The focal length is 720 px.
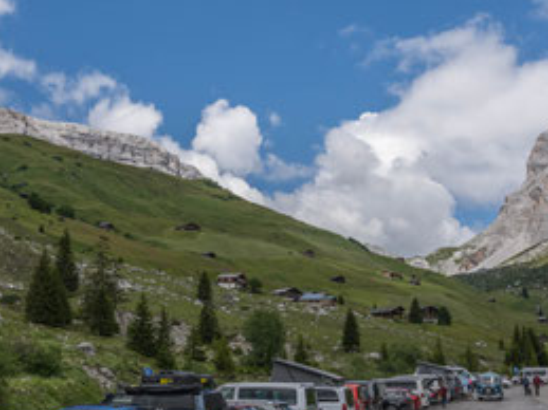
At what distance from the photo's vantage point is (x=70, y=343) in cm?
4852

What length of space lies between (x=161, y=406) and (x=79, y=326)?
4107 cm

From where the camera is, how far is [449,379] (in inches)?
2530

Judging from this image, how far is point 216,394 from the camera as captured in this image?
23.1m

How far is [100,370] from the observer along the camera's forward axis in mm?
41690

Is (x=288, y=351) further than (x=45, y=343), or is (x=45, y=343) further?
(x=288, y=351)

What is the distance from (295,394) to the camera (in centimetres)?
2977

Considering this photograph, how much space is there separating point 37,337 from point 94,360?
16.5 feet

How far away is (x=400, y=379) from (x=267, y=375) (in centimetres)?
1387

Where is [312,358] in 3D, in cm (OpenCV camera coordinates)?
(382, 1609, 7511)

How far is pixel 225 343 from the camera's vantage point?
59.1 m

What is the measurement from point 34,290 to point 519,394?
49130 mm

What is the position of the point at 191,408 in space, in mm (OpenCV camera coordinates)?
(-2646, 6503, 22457)

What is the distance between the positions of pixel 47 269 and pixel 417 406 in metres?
31.5

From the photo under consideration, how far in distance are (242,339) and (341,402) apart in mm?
42488

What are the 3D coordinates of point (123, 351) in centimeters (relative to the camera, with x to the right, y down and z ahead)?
(-1113, 1089, 5191)

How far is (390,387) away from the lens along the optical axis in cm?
4865

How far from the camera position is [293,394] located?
97.7ft

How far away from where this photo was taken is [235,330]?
78.7 m
